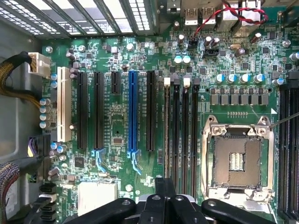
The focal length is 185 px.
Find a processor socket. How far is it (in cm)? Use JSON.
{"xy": [237, 161], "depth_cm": 20.3}
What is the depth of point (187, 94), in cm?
20.5
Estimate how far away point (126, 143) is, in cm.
21.7
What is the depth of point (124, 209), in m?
0.087
